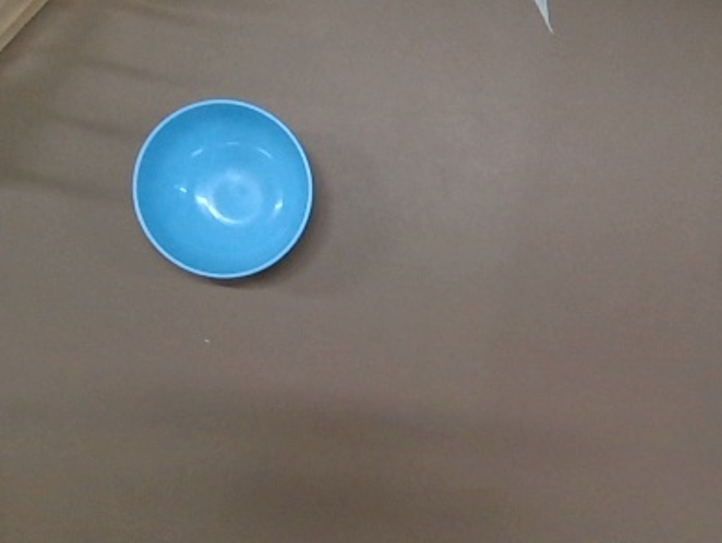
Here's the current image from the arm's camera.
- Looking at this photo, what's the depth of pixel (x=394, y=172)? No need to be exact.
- Roughly 24 in from the viewpoint.
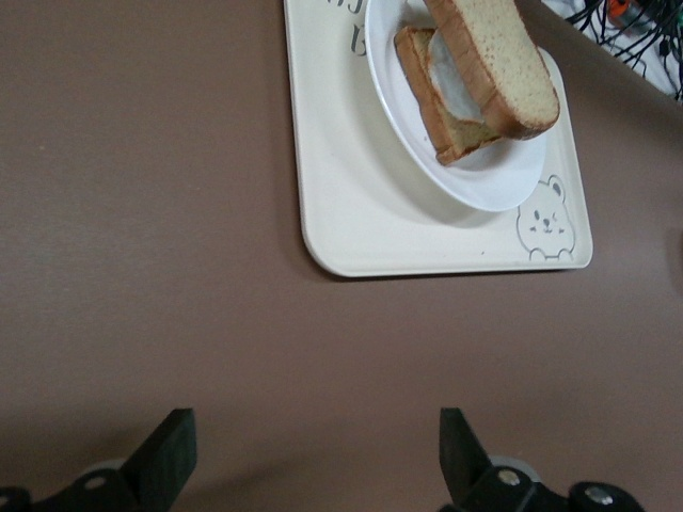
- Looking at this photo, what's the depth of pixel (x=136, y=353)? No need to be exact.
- Roughly 8 in from the viewpoint.
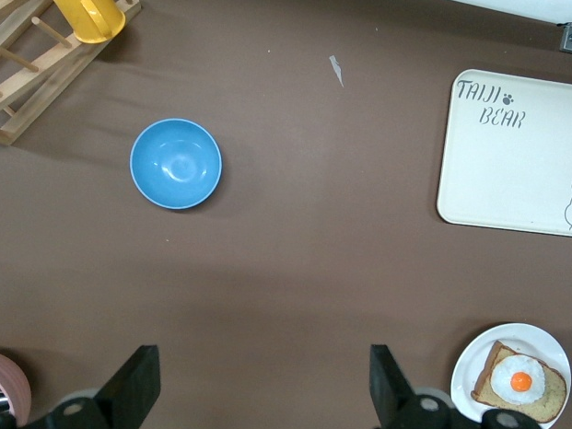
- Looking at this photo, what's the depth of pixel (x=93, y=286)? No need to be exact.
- Roughly 23 in from the viewpoint.
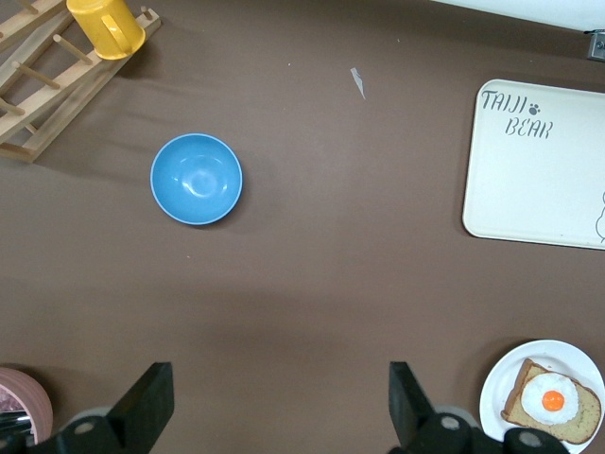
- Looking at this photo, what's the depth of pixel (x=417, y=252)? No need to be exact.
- Roughly 24 in from the viewpoint.
